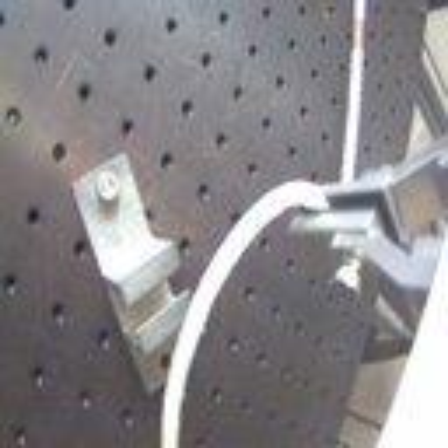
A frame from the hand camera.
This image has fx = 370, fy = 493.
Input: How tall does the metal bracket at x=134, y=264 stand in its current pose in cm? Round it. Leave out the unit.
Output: 3
